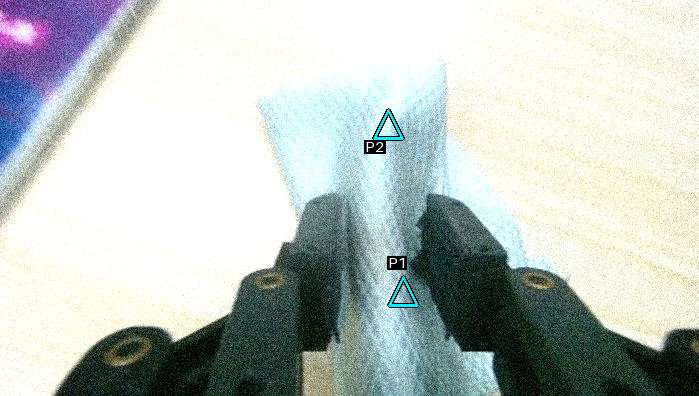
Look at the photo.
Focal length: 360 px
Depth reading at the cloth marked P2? ~8.7 centimetres.
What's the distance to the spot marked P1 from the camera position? ~8.1 centimetres.
